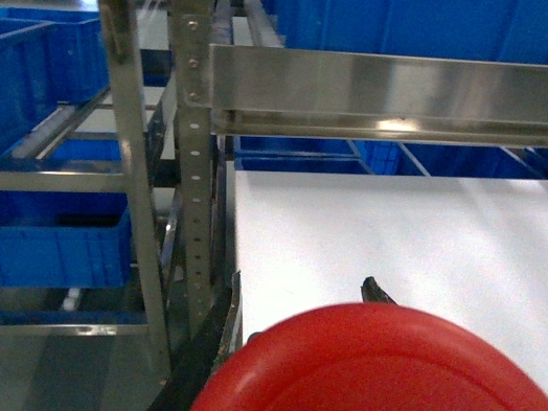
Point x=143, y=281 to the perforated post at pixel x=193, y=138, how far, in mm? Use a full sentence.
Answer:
The estimated distance from the perforated post at pixel x=193, y=138 to point x=143, y=281 is 333 mm.
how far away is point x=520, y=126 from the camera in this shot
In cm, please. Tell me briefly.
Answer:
The range from the camera to point x=520, y=126 is 54.6 cm.
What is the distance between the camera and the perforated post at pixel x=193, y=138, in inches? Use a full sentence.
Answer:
From where the picture was taken, the perforated post at pixel x=193, y=138 is about 25.9 in away.
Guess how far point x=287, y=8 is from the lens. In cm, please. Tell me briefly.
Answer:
The z-distance from the camera to point x=287, y=8 is 46.8 cm.
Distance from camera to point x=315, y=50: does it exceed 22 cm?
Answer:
Yes.
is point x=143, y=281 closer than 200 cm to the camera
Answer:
Yes.
